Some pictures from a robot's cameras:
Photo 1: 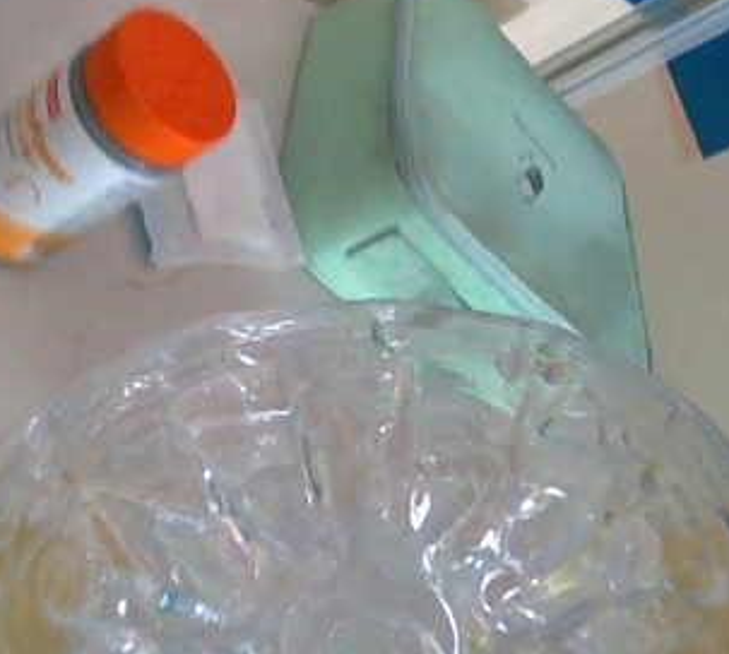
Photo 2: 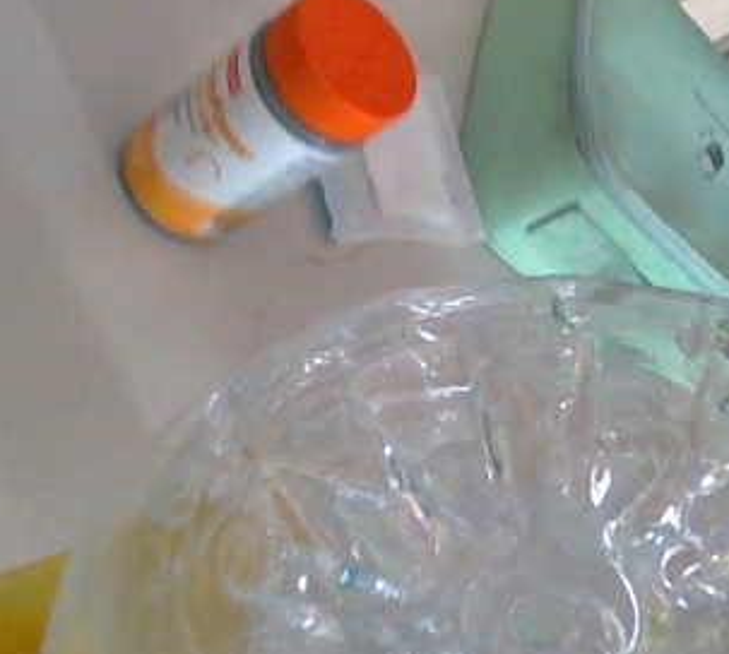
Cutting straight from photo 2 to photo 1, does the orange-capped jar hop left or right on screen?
left
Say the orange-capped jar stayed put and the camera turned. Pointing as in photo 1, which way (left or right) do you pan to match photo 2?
left
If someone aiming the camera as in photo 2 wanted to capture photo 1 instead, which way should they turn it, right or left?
right
